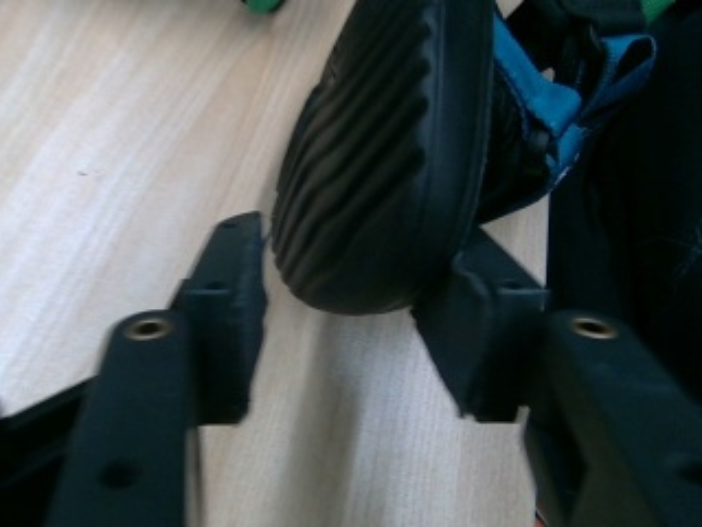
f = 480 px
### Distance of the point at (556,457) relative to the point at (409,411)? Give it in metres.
about 0.07 m

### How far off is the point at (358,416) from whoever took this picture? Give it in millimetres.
about 135 mm

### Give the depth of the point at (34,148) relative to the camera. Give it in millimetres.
about 152 mm

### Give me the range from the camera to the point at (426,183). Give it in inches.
about 3 in

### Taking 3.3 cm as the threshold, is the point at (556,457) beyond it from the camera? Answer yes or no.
yes

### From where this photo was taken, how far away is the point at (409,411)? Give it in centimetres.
about 14 cm

